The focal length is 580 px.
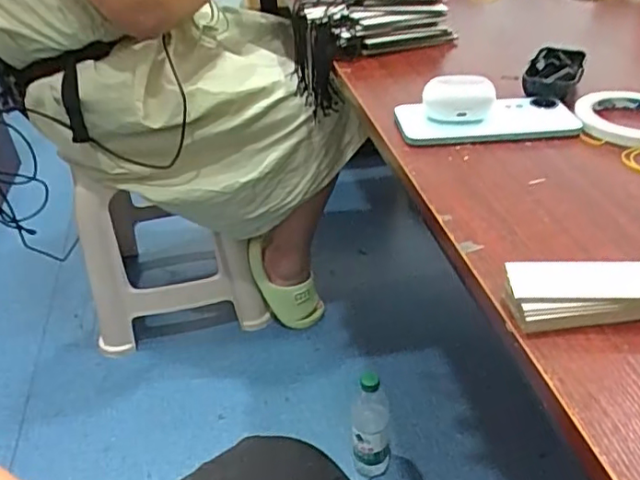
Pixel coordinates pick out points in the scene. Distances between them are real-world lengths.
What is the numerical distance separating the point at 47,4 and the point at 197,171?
1.105 ft

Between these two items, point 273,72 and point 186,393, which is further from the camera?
point 186,393

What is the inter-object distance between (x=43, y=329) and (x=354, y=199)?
91.4cm

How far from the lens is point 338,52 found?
705 millimetres

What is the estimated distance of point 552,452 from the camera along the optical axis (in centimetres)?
103.7

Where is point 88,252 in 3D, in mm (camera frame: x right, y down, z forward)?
(-510, 30, 1324)

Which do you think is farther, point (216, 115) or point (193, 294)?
point (193, 294)

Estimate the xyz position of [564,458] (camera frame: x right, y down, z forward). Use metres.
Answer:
(0.438, 0.392, 1.009)

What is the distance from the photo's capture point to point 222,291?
4.273 ft

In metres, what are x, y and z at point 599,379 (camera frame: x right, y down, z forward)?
(0.142, 0.071, 0.286)

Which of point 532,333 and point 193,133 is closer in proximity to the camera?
point 532,333

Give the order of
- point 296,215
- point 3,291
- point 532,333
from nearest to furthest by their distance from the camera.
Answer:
point 532,333 → point 296,215 → point 3,291

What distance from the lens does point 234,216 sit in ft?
3.645

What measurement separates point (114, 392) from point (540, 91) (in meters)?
1.046

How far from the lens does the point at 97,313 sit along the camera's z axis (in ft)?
4.670

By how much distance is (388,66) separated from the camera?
0.714 metres

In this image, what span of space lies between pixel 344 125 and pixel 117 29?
0.398 metres

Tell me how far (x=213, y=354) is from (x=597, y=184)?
1.050 metres

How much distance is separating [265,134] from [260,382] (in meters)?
0.557

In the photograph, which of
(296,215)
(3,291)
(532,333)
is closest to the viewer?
(532,333)

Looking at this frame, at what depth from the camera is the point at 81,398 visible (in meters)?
1.246

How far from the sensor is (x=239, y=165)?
1.069 meters

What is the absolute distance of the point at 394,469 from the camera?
106.2 centimetres
